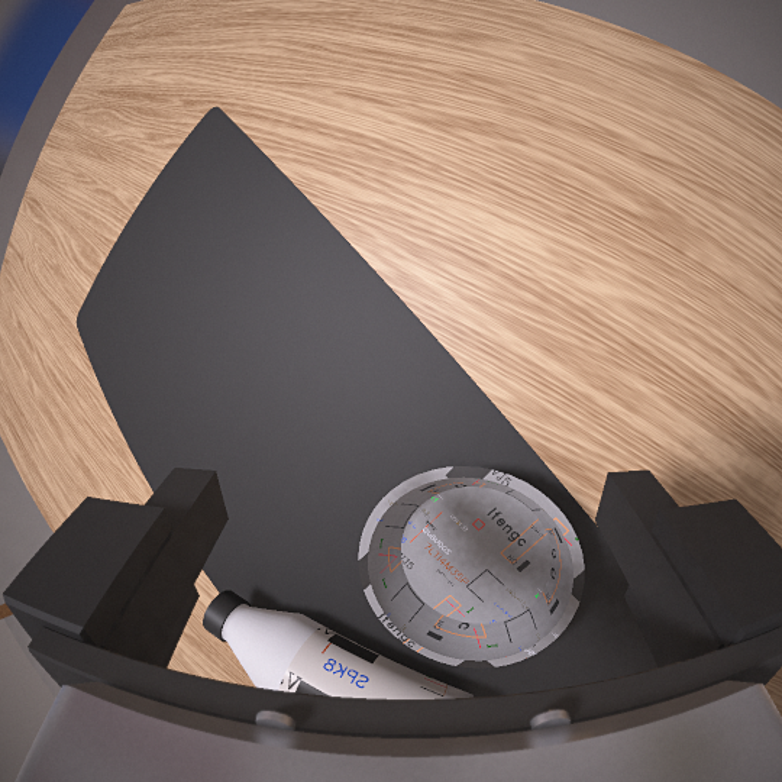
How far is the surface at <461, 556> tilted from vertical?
90°.
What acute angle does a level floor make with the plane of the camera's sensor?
21°.
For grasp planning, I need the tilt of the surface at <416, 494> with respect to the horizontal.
64°.
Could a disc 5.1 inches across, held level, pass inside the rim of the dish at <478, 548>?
No.
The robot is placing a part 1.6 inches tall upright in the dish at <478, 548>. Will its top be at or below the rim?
No.
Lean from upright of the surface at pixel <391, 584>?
26°.
